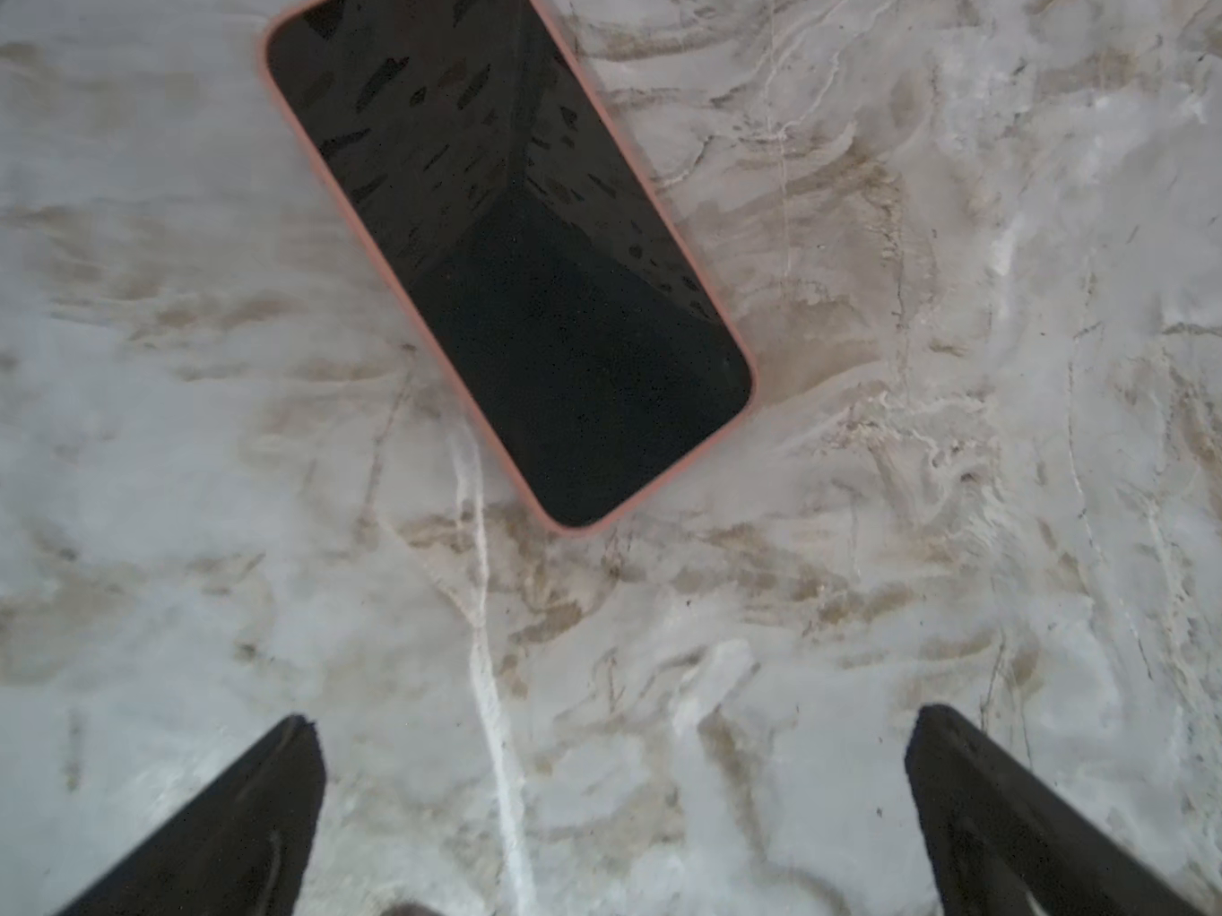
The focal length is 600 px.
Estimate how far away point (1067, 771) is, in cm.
19.1
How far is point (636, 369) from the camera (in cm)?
16.8
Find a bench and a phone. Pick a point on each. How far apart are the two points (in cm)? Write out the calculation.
Bench: at (1069, 400), depth ≈ 20.3 cm
Phone: at (508, 232), depth ≈ 16.4 cm
Offset across the image ≈ 18.6 cm
Depth offset = 20.3 - 16.4 = 3.9 cm
Total distance = sqrt(offset across the image^2 + depth offset^2) = sqrt(18.6^2 + 3.9^2) = 19.0 cm
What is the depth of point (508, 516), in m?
0.168
